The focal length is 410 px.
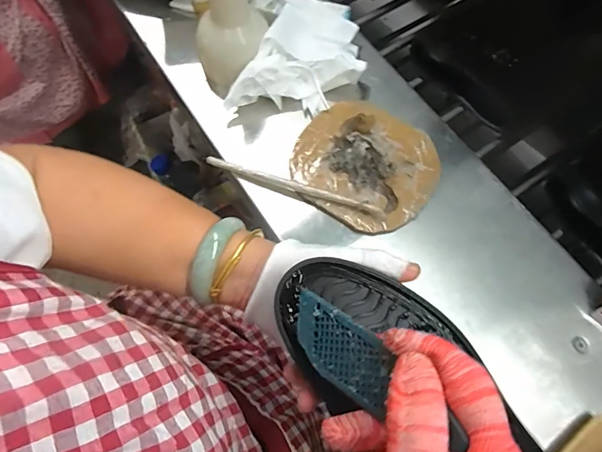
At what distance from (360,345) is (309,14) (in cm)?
42.0

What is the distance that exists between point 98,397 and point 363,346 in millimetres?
128

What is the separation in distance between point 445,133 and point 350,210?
0.520 feet

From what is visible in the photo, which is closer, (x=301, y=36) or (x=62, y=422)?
(x=62, y=422)

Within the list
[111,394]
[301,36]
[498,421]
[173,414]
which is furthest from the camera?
[301,36]

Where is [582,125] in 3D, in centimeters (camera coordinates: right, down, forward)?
(43.6, -15.5, 63.1)

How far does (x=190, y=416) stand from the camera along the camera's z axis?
23.1 centimetres

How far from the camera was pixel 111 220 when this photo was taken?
0.302 meters

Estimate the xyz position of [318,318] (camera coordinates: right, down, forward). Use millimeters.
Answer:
(10, 54, 244)

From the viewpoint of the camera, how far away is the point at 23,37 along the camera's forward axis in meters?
0.800

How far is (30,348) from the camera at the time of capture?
18.3 centimetres

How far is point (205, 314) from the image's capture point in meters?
0.502

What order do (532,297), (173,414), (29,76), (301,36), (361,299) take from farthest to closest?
1. (29,76)
2. (301,36)
3. (532,297)
4. (361,299)
5. (173,414)

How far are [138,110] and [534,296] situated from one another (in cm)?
82.6

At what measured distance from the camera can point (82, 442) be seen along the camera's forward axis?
0.595 ft

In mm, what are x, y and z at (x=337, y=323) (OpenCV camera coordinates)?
(21, 55, 233)

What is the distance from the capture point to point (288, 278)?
0.261 metres

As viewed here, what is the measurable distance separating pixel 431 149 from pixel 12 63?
2.664 ft

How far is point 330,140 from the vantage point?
0.462 metres

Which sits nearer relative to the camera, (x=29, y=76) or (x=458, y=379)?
(x=458, y=379)

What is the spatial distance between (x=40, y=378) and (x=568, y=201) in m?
0.492

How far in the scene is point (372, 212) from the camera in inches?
16.68

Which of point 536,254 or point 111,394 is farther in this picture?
point 536,254
